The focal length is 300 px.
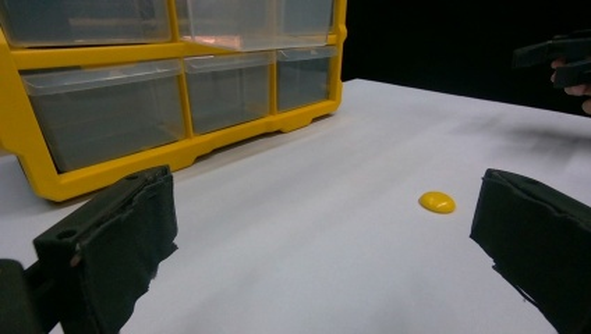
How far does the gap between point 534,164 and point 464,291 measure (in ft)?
0.784

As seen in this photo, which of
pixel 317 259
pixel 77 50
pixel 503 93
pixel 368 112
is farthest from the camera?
pixel 503 93

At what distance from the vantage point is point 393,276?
0.190 m

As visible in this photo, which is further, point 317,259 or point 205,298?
point 317,259

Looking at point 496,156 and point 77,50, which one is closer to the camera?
point 77,50

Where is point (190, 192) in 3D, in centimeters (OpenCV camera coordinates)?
(-9.5, 2.3, 27.4)

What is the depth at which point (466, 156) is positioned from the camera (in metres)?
0.354

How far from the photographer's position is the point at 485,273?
19.3 centimetres

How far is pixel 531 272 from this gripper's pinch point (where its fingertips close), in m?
0.065

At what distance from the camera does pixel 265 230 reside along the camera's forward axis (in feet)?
0.749

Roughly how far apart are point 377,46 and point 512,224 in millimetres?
790

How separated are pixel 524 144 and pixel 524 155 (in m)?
0.043

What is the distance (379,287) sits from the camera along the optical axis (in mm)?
182

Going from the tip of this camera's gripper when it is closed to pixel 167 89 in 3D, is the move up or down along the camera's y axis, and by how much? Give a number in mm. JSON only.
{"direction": "up", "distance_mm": 82}

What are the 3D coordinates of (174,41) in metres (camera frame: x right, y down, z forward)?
(-0.111, -0.116, 0.276)

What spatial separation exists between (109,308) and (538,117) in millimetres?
620

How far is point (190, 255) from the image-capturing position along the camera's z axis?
0.203 m

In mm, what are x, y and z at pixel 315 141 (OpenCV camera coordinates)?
(26, -34, 390)

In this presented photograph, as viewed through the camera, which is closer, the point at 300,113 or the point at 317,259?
the point at 317,259

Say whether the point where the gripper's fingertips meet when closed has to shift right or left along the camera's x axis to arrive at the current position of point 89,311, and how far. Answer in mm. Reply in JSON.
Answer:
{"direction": "left", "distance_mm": 50}

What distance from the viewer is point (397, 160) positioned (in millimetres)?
342

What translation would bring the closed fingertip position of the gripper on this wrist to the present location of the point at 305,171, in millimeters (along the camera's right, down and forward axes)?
(1, -3, 200)

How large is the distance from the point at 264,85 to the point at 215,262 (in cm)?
23.9

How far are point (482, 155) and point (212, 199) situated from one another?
312 millimetres

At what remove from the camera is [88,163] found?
262 mm

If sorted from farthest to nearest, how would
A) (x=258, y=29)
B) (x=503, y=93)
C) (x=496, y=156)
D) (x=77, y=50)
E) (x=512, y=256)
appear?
(x=503, y=93) → (x=496, y=156) → (x=258, y=29) → (x=77, y=50) → (x=512, y=256)

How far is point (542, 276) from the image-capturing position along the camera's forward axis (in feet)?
0.227
